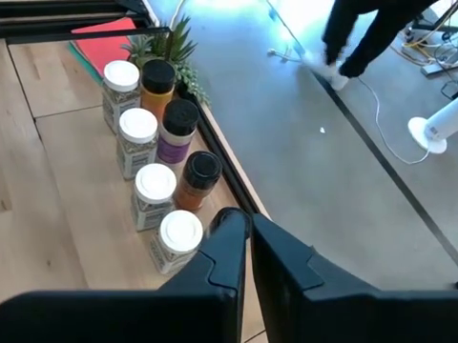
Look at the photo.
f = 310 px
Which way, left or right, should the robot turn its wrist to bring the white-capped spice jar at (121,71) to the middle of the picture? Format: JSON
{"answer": "left"}
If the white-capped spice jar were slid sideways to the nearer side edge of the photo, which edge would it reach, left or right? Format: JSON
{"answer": "left"}
